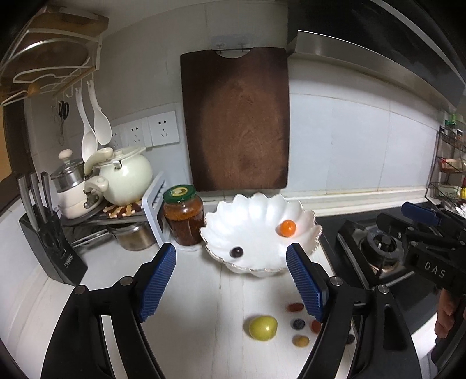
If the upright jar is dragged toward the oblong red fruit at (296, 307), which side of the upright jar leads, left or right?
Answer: right
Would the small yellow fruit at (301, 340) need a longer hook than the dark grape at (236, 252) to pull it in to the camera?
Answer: no
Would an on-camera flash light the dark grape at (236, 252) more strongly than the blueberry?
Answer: no
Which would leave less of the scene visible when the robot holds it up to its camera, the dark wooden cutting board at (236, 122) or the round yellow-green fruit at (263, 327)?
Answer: the dark wooden cutting board
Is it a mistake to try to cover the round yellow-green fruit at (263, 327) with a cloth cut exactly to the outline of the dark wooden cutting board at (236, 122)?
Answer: no
